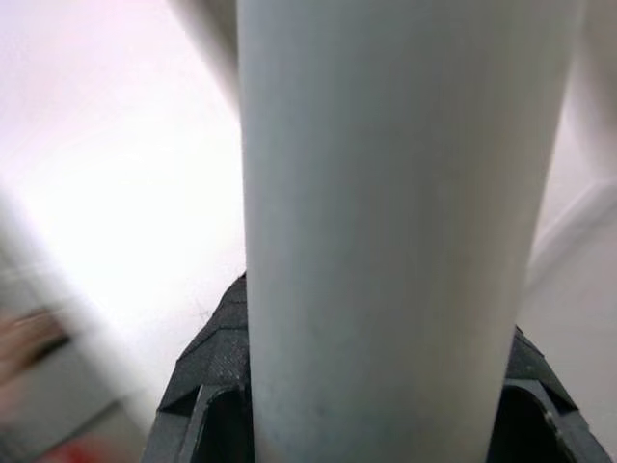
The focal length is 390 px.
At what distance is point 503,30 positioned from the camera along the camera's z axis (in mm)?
45

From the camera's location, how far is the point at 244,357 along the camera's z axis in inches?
2.48

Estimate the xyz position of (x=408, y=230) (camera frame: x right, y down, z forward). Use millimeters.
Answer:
(13, 0, 51)

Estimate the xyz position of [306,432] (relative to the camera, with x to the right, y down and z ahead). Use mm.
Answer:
(-1, 29, 55)

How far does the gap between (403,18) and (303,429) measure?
5.5cm

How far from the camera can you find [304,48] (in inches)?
1.90

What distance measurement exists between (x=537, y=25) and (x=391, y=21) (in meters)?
0.017

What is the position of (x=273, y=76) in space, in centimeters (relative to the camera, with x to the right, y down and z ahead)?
(-0.5, -2.0, 5.2)

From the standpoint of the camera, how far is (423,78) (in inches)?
1.81

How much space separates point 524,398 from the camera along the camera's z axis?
0.062 m

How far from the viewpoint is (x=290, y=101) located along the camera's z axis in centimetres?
5.1

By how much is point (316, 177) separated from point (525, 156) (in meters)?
0.027

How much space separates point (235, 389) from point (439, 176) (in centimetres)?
4.2

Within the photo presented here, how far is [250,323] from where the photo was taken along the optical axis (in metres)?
0.059

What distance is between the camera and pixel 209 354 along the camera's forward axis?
6.5 cm

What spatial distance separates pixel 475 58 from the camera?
1.78 inches
